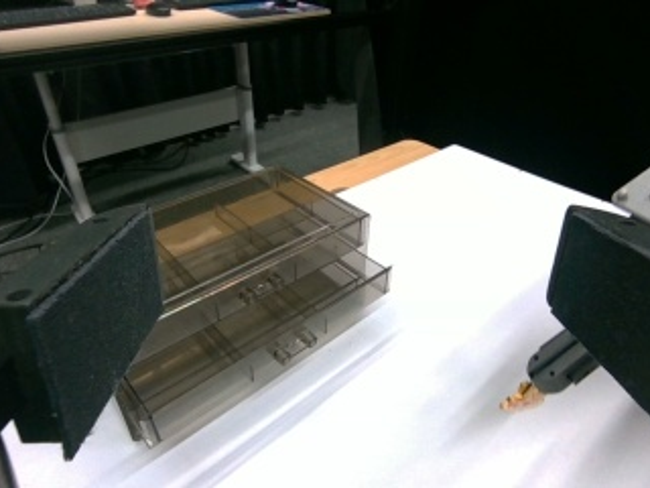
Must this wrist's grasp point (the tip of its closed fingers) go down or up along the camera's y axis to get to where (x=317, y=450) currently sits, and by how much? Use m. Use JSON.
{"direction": "down", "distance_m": 0.147}

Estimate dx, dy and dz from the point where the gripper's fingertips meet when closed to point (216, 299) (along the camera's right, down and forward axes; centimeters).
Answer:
(-8.7, 3.7, 20.0)

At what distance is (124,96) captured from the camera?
193.5 cm

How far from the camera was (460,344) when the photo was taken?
0.40 metres

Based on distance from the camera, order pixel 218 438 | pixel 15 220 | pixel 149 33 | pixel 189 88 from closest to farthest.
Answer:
pixel 218 438 < pixel 149 33 < pixel 15 220 < pixel 189 88

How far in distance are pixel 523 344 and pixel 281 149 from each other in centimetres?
202.3

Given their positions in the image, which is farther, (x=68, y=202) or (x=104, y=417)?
(x=68, y=202)

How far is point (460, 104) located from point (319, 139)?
1293 millimetres

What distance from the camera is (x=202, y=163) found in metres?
2.13

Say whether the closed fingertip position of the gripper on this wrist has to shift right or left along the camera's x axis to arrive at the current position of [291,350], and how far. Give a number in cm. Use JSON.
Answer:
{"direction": "left", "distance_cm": 3.5}

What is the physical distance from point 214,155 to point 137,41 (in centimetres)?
114.8

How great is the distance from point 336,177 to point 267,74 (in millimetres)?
2055

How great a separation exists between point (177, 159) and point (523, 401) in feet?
6.98

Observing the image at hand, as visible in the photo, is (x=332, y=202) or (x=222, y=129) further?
(x=222, y=129)

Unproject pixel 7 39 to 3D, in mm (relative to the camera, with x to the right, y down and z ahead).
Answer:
(-769, -494, 1058)

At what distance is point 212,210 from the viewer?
420 millimetres

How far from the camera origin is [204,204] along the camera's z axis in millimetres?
415

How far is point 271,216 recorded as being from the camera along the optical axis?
0.41 m

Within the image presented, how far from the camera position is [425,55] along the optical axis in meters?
1.25

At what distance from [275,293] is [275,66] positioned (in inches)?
95.41

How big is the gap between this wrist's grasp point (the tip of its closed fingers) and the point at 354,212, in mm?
279

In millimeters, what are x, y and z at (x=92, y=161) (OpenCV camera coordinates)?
(-1103, -391, 2082)

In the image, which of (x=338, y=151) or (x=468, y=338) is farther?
(x=338, y=151)

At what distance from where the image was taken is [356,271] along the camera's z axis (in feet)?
1.32

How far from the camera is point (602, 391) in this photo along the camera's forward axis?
0.35 m

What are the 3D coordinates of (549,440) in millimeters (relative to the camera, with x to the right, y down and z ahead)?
(164, 144, 320)

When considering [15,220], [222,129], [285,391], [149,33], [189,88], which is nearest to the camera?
[285,391]
